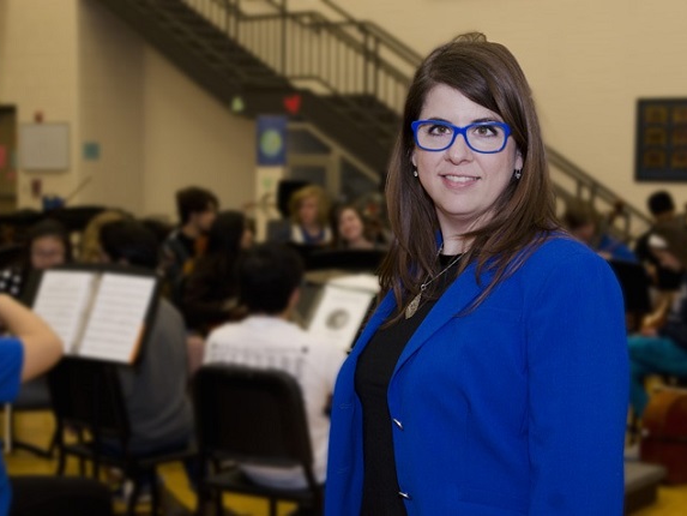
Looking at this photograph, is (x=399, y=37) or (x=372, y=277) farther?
(x=399, y=37)

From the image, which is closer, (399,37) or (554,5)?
(554,5)

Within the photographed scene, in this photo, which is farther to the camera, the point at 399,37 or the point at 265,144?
the point at 399,37

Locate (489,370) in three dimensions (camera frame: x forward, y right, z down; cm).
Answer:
(152, 22, 17)

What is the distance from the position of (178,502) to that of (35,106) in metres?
10.3

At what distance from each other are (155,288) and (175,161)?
11028mm

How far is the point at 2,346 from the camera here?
253 cm

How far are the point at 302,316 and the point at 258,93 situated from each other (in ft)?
29.0

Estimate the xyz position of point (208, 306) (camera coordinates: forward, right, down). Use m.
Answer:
(6.08, -0.80, 0.29)

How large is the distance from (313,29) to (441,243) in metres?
12.1

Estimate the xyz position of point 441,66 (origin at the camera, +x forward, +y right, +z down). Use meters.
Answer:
(1.64, 0.16, -0.30)

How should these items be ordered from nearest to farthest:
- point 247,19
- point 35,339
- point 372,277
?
point 35,339, point 372,277, point 247,19

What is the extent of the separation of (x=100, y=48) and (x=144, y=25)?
76cm

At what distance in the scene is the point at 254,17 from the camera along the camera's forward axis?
13.9m

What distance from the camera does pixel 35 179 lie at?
14.0 m

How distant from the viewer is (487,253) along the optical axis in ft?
5.24

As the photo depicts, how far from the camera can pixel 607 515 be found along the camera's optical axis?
1475mm

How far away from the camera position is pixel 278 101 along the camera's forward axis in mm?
12976

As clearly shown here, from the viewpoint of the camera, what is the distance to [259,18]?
13.9 metres

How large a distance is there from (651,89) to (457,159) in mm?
10457

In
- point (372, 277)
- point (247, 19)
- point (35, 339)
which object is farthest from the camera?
point (247, 19)

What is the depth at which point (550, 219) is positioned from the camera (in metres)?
1.62

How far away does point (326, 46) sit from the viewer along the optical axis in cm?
1359
